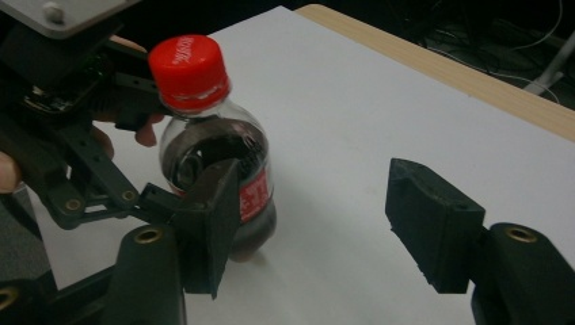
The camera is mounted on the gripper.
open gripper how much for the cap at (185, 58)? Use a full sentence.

Measured across, the cap at (185, 58) comes to 2.9 cm.

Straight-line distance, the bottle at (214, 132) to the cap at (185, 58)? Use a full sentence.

The straight-line distance between the bottle at (214, 132) and the cap at (185, 58) is 3.8 cm.

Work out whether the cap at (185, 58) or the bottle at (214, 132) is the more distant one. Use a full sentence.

Of the two, the cap at (185, 58) and the bottle at (214, 132), the farther is the bottle.

